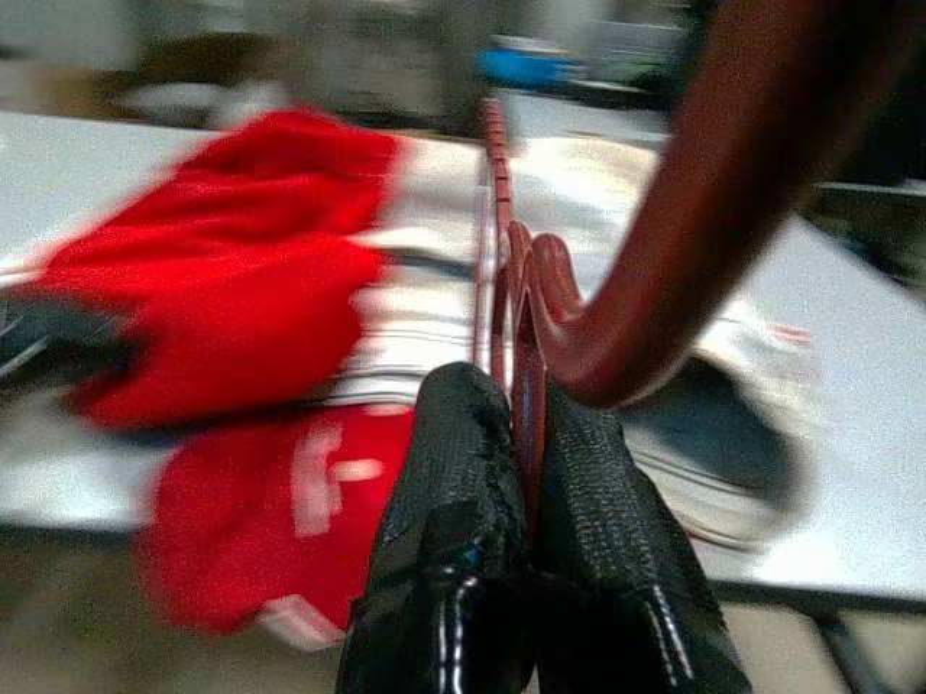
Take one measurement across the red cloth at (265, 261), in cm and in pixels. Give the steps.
Real span ≈ 21.3 cm
Opposite edges: (76, 394), (385, 178)
Span in the image = √((385 - 76)² + (394 - 178)²) = 377 px
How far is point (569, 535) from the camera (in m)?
0.060
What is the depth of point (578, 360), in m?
0.061
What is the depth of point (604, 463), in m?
0.065
